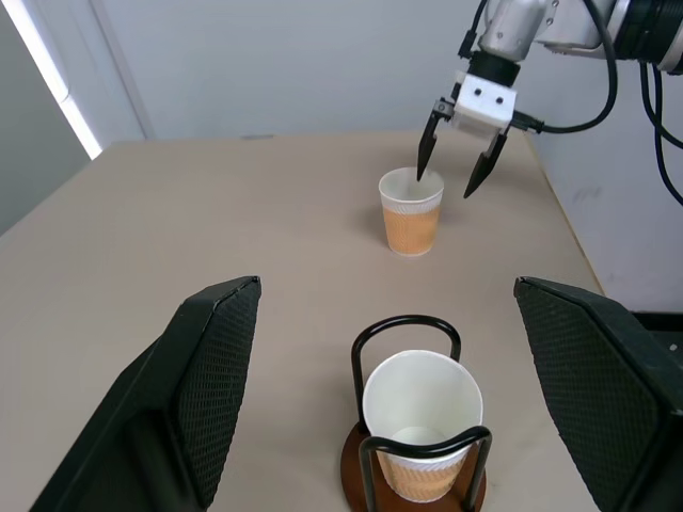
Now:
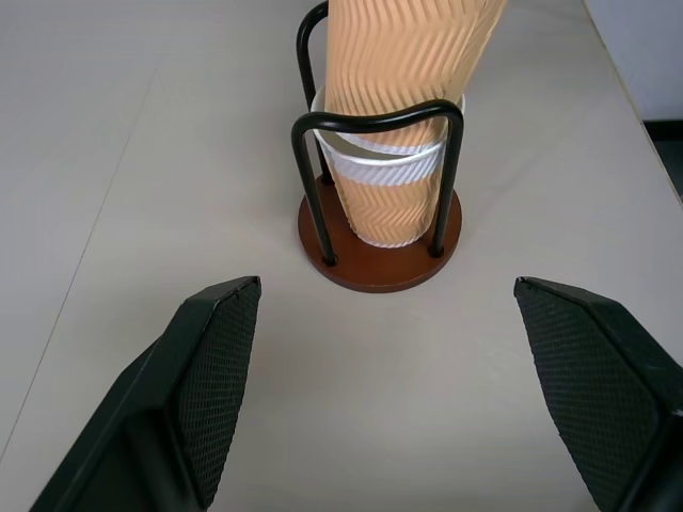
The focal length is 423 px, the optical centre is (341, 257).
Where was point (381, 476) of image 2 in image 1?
out of view
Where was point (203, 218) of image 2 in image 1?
[256, 444]
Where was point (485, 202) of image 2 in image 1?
[508, 452]
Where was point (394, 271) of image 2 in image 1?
out of view
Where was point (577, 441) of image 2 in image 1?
on the gripper
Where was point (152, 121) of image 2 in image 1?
hidden
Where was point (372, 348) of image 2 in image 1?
out of view
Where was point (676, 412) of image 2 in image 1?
on the gripper
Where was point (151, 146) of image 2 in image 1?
hidden
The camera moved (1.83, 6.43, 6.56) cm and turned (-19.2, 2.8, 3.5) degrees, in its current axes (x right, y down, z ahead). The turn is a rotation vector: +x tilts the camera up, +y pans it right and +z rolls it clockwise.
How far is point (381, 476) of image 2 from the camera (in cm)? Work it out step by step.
In image 1: out of view, so can't triangulate
Estimated depth ≈ 21.4 cm
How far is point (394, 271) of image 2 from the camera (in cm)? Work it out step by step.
In image 1: out of view, so can't triangulate
Estimated depth ≈ 25.5 cm
